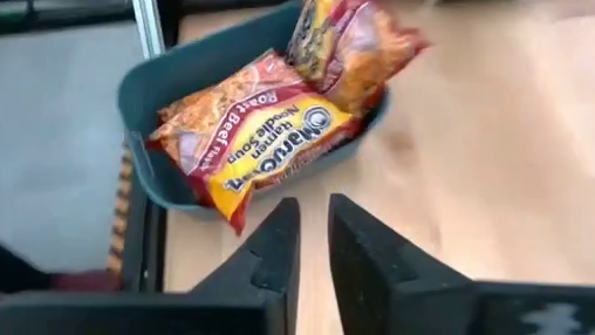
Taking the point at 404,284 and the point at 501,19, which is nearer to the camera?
the point at 404,284

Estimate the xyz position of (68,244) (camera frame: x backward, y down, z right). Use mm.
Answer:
(-1132, 239, -713)

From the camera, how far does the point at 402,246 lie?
0.242ft

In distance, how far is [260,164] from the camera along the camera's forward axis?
0.271 meters

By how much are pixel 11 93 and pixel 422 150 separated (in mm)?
1607

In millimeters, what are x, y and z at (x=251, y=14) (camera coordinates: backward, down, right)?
(-442, -183, -56)

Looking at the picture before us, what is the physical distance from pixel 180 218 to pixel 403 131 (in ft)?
0.743

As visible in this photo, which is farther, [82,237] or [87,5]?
[82,237]

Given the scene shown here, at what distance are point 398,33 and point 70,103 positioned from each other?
1.421 meters

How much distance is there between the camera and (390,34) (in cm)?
26.1

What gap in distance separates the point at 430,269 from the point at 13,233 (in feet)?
4.698

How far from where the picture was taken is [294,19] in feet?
1.125

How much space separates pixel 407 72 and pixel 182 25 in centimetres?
26.5

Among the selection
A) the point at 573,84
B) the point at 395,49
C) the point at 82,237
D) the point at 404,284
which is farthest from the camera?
the point at 82,237

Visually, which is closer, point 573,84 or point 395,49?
point 395,49

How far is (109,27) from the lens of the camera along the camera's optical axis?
0.438 m

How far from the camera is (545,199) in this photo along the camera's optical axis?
13.43 inches

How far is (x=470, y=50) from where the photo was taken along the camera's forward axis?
41.1 centimetres

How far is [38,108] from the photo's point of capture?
4.385 ft

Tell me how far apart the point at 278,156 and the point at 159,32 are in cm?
20.7

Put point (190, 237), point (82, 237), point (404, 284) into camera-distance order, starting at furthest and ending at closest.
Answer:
point (82, 237) > point (190, 237) > point (404, 284)

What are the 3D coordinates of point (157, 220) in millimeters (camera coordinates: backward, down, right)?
(-337, 48, -128)

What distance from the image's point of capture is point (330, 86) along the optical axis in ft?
0.950
